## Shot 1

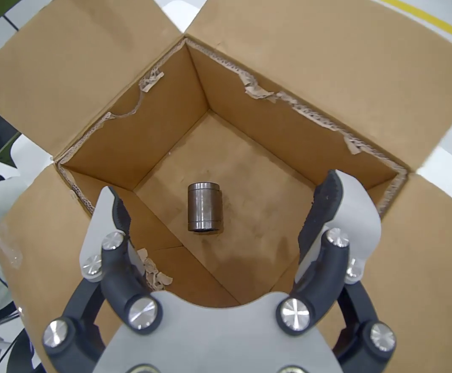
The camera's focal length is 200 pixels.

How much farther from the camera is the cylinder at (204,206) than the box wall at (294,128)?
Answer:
2.4 in
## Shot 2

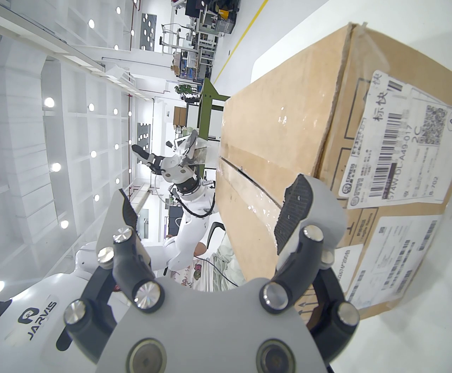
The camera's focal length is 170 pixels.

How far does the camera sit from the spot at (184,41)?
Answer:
183.1 in
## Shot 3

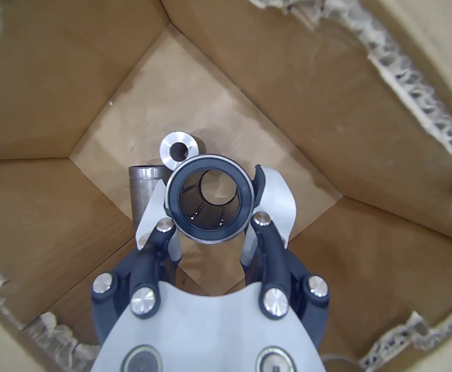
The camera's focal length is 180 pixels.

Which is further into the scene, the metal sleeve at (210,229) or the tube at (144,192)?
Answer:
the tube
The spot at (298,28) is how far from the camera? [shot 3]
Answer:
2.7 in
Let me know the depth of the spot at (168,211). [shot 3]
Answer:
3.7 in
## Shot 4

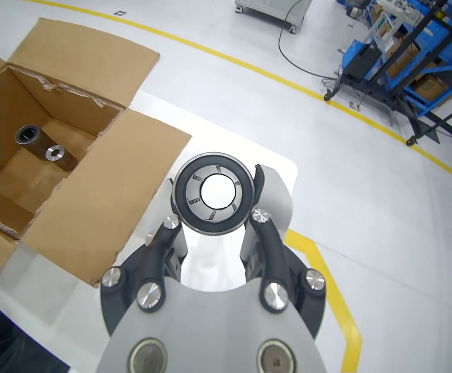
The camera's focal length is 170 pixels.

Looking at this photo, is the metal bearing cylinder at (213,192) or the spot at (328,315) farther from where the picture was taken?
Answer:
the spot at (328,315)
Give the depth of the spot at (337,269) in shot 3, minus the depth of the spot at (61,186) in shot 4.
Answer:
-2.5 in
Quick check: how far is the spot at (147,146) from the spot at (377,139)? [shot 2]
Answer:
270.6 in
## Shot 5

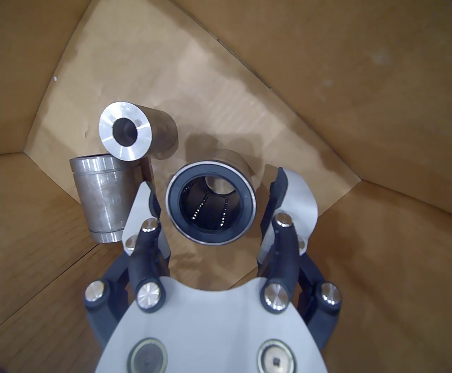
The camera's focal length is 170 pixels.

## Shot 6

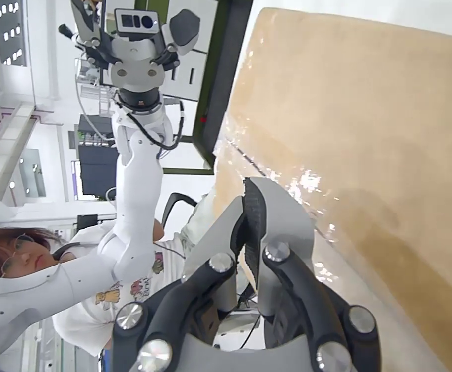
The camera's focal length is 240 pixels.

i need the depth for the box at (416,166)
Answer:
3.9 in
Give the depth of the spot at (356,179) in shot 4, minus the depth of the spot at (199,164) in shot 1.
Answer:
34.2 in
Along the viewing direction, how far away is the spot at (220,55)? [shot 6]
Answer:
39.0 in
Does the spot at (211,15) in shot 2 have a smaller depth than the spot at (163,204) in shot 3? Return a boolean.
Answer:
false
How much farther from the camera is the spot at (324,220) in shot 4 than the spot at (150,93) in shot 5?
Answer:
36.0 in
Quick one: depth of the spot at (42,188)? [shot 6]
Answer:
228.9 in
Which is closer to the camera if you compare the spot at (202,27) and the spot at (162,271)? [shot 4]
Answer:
the spot at (162,271)
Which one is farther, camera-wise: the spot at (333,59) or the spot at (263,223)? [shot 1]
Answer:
the spot at (263,223)
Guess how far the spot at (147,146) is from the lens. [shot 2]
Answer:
247.0 in
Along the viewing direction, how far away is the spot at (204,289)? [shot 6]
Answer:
2.9 in
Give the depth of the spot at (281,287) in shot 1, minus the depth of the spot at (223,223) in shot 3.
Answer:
7.4 in
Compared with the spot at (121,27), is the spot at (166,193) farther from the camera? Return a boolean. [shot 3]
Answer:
false
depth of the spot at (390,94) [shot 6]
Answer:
4.3 in
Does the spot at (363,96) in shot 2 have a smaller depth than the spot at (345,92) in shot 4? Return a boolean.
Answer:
true
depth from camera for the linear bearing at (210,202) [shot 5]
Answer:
5.4 in
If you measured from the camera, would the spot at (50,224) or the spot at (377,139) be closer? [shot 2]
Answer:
the spot at (377,139)
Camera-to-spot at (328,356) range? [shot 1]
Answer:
2.1 in
